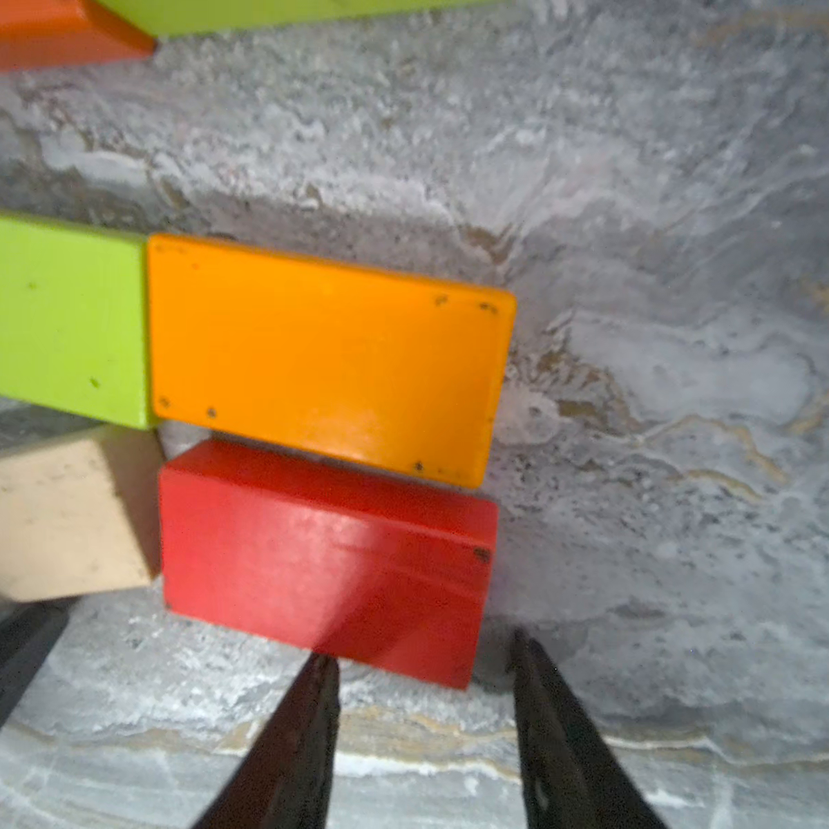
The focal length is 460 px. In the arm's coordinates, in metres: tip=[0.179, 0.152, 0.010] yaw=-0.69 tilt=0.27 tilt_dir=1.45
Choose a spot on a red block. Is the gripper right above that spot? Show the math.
Red block: pixel (342, 562)
Going straight down, the gripper lands at: (436, 653)
Error right in the image ≈ -0.014 m
Error up in the image ≈ 0.028 m
Image right, in the arm's axes = (cos(yaw), sin(yaw)) = (cos(-0.69), sin(-0.69)) = (0.771, -0.637)
Image up, in the arm's axes = (-sin(yaw), cos(yaw)) = (0.637, 0.771)
Move = error right × image right + error up × image up = -0.014 × (0.771, -0.637) + 0.028 × (0.637, 0.771) = (0.007, 0.031) m
Target = tip + move = (0.179, 0.152) + (0.007, 0.031) = (0.186, 0.183) m
Length of the move = √(0.007² + 0.031²) = 0.032 m
Lined up (within 0.02 m)? 0.032 ≥ 0.02, so no
